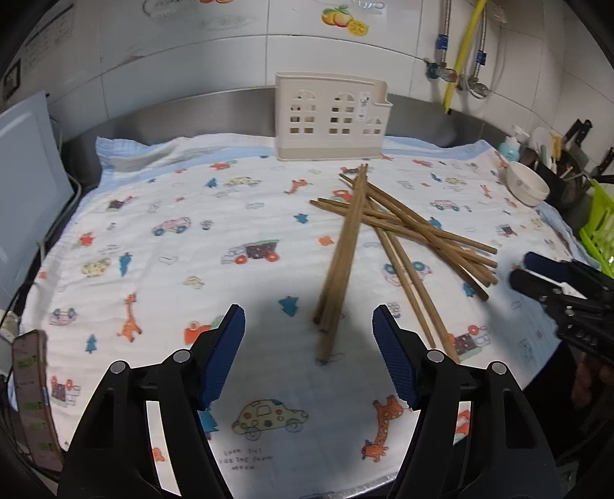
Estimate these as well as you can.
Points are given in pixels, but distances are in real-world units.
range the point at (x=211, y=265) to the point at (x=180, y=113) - 319 millimeters
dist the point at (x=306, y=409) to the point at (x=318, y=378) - 24 millimeters
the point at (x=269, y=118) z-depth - 389 millimeters
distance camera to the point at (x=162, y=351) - 145 millimeters
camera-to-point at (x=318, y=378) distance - 146 millimeters
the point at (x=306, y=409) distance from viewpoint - 130 millimeters
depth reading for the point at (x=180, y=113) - 328 millimeters
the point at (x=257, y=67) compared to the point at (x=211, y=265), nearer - The point at (x=211, y=265)
